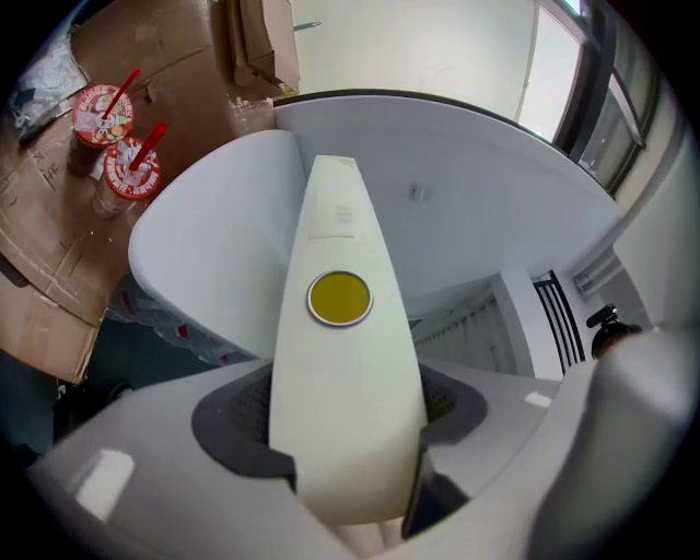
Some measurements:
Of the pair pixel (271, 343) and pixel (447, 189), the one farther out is pixel (447, 189).
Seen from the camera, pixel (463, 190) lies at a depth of 63.3 cm.
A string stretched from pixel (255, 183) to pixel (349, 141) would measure 42.5 cm.
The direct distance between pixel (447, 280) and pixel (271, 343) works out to 153.8 cm.
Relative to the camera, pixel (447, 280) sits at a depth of 138.8 cm.
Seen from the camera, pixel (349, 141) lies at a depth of 47.7 cm.
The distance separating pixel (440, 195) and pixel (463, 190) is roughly 11.9 cm.
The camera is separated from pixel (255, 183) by 23.5 cm.
